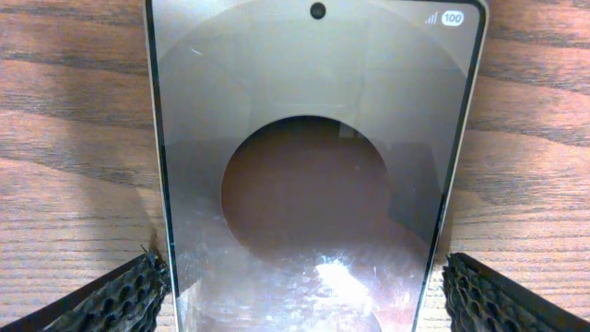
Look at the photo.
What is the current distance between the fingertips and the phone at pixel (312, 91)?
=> ~56 millimetres.
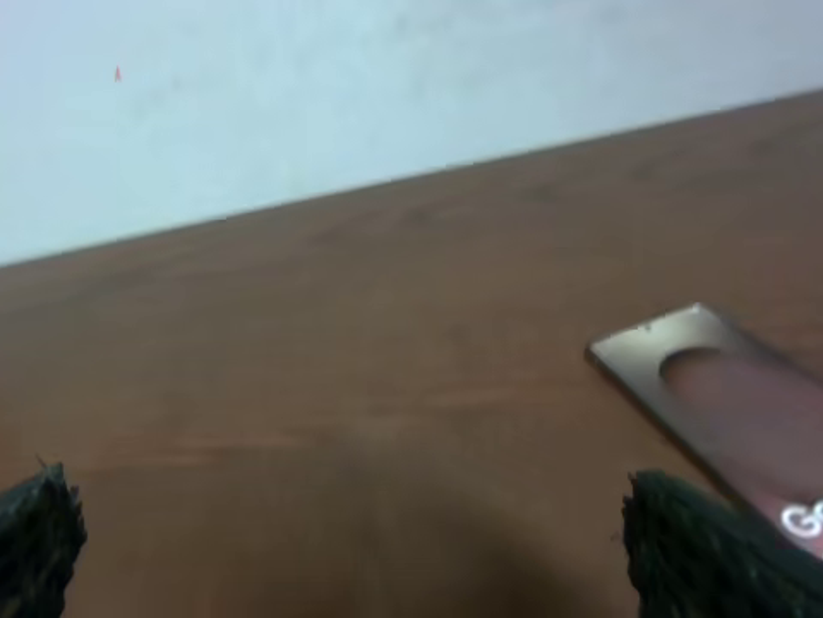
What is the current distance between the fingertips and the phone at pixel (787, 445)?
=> ~250 millimetres.
